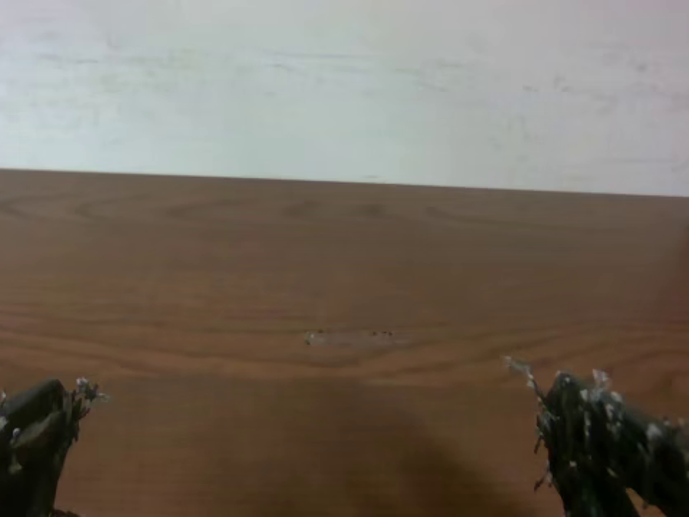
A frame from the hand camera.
Operator: Range to point (607, 483)?
Robot: 8.6 cm
Operator: Range to point (620, 463)?
Robot: 7.6 cm
Operator: Range to point (379, 326)?
Robot: 37.9 cm
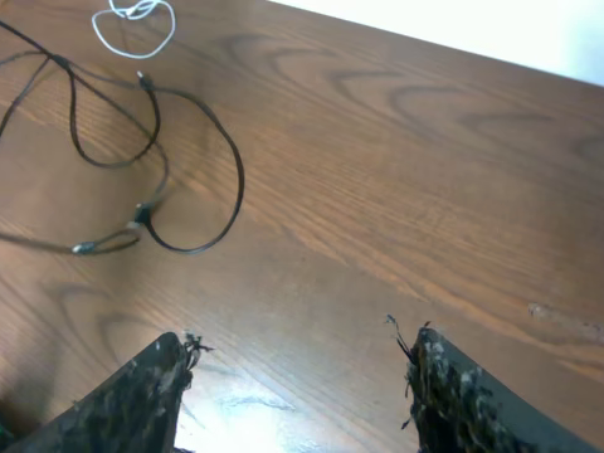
Operator: Range to point (602, 389)?
Robot: 43.2 cm
Operator: Range to point (193, 170)?
Robot: 60.1 cm
Operator: Range to point (126, 258)?
Robot: 57.7 cm
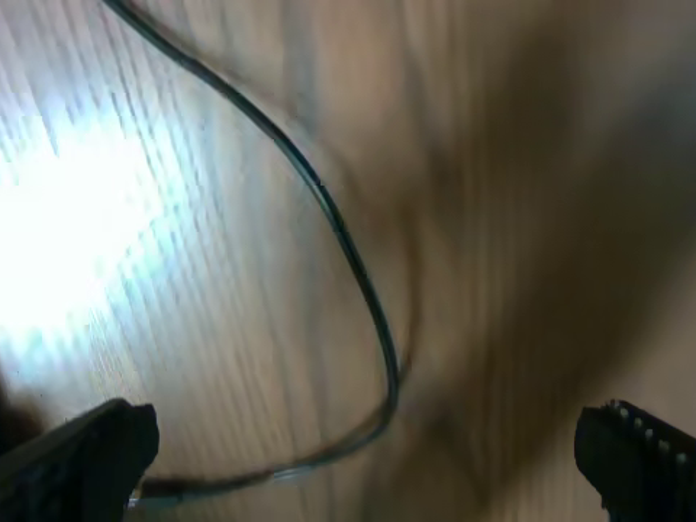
Operator: Range to point (224, 100)?
Robot: 17.9 cm
Operator: Range to point (80, 152)?
Robot: 17.7 cm
Operator: Range to point (179, 199)?
Robot: 18.7 cm
